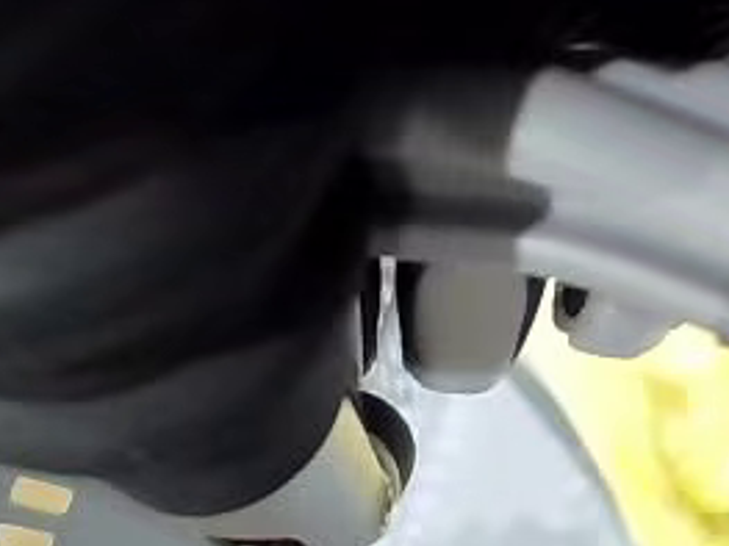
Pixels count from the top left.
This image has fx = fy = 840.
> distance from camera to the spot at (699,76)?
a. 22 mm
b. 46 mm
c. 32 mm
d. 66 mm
d
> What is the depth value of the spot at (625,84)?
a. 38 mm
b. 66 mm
b
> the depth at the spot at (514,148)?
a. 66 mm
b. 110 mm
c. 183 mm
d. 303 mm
a
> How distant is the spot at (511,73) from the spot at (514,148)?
6 mm
